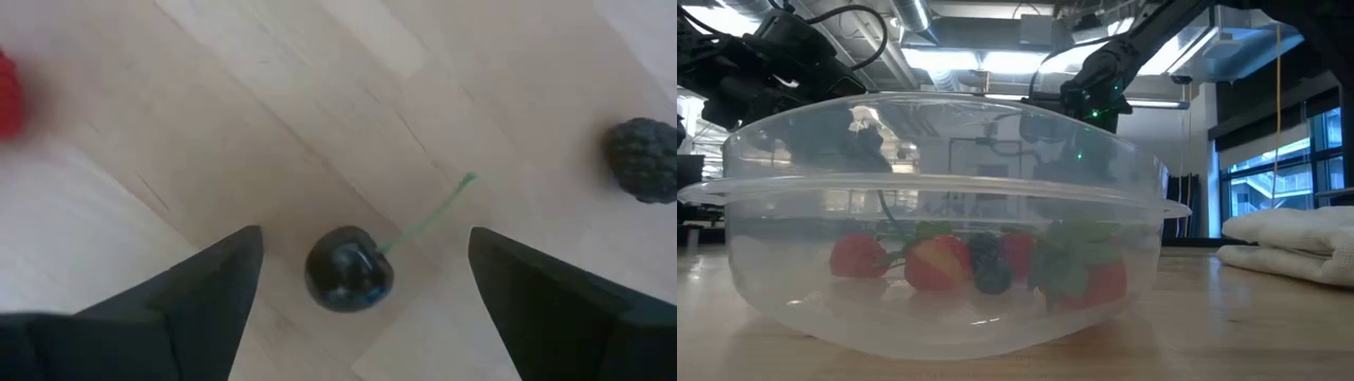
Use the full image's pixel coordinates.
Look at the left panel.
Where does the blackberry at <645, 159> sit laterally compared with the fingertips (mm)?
Right by 84 millimeters
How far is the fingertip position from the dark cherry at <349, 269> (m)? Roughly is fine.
0.01 meters
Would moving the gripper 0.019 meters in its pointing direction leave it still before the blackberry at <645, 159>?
No
